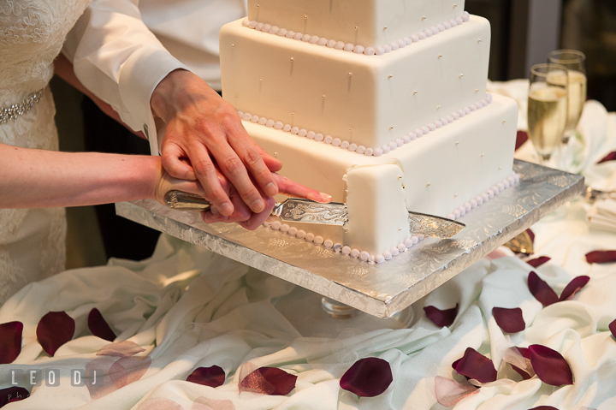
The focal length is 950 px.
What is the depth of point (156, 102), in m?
1.169
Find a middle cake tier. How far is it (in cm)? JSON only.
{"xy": [353, 83], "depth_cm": 109.6}
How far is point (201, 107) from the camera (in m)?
1.112
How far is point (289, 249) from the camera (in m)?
1.124
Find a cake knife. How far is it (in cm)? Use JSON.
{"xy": [322, 214], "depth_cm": 108.5}
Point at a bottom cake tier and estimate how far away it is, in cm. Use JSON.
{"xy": [399, 175], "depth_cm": 108.8}
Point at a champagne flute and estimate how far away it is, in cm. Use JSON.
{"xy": [547, 108], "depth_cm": 137.6}
